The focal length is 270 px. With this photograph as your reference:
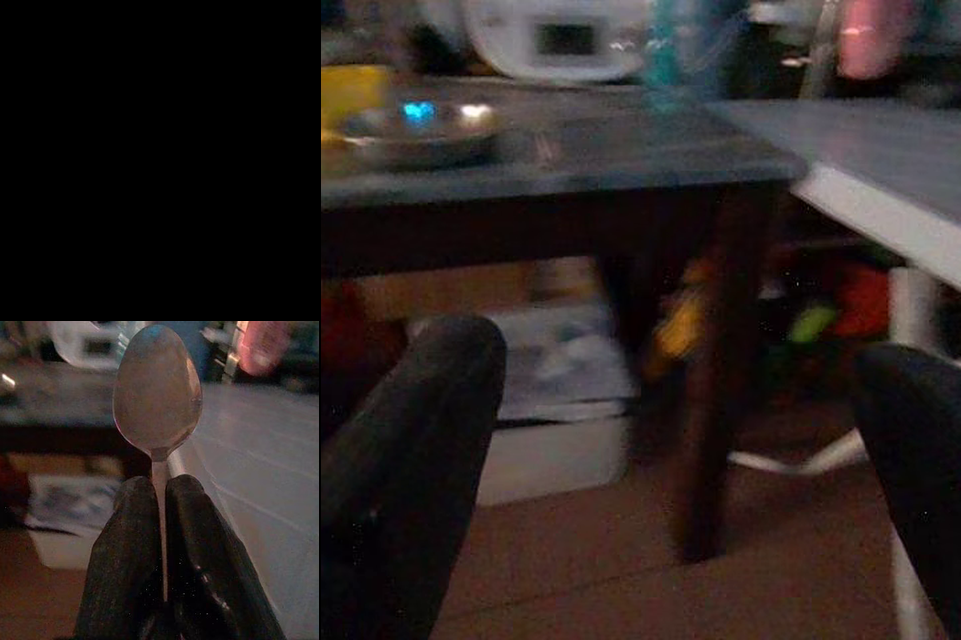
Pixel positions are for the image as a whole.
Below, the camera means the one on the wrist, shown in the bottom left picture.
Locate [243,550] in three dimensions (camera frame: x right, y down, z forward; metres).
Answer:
(0.021, 0.017, 0.067)

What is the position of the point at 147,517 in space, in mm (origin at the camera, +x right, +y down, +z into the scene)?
(-3, 9, 70)

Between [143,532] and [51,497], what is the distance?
983 millimetres

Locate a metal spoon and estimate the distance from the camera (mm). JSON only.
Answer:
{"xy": [158, 395], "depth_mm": 119}

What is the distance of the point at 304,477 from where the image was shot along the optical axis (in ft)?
0.982

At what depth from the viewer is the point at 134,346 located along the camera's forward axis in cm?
12.2

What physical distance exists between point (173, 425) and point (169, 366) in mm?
26

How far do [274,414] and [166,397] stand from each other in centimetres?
44.5

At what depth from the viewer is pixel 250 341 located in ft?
2.079

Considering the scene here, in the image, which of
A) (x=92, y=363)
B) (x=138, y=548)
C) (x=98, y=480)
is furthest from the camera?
(x=98, y=480)

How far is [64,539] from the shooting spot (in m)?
0.911

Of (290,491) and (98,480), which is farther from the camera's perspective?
(98,480)

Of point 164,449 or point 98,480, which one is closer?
point 164,449

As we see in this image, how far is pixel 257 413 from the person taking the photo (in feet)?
1.655

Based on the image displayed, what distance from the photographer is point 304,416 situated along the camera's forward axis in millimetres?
500

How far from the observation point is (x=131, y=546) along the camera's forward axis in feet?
0.201

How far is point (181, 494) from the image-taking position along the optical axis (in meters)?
0.080

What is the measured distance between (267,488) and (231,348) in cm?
57.8
